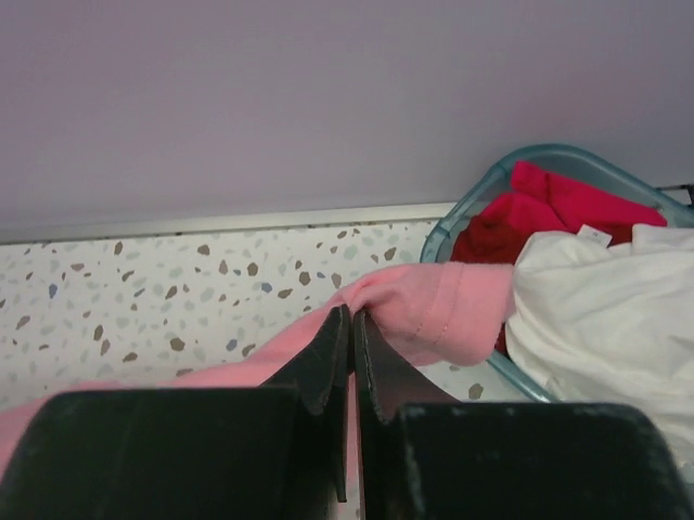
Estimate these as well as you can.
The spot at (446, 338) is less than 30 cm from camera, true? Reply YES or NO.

YES

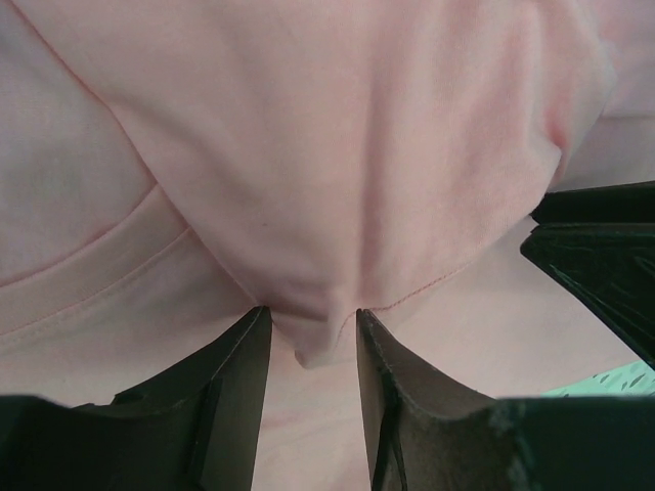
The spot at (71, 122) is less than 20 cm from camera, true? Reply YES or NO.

YES

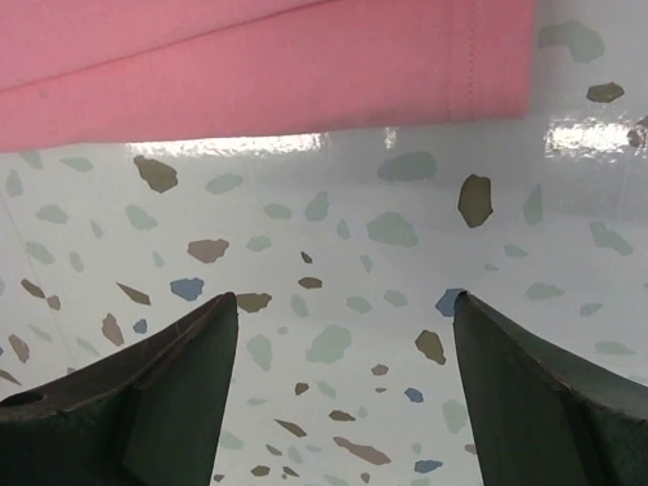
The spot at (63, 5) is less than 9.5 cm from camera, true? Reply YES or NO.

NO

